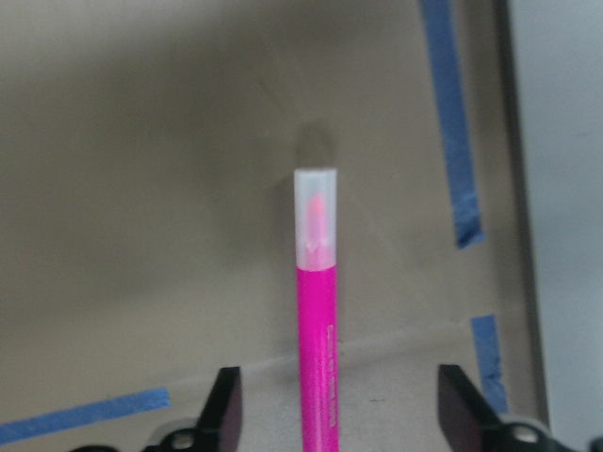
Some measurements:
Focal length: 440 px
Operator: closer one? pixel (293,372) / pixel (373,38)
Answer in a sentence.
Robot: Out of pixel (293,372) and pixel (373,38), closest to the camera is pixel (373,38).
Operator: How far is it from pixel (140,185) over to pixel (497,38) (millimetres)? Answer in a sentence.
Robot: The straight-line distance between pixel (140,185) and pixel (497,38) is 141mm.
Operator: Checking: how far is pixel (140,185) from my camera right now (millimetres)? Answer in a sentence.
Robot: In this image, the depth of pixel (140,185) is roughly 168mm.
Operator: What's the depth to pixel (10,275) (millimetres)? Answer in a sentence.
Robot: The distance from the camera to pixel (10,275) is 177mm.
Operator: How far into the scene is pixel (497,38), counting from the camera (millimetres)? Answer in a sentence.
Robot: Looking through the camera, pixel (497,38) is about 153mm away.
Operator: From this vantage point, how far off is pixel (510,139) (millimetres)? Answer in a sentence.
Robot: From the viewpoint of this photo, pixel (510,139) is 161mm away.
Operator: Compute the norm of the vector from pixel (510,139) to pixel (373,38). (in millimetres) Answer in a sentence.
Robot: The Euclidean distance from pixel (510,139) to pixel (373,38) measures 62mm.
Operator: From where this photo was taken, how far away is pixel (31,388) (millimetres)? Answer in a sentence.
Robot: Pixel (31,388) appears at a camera distance of 191mm.
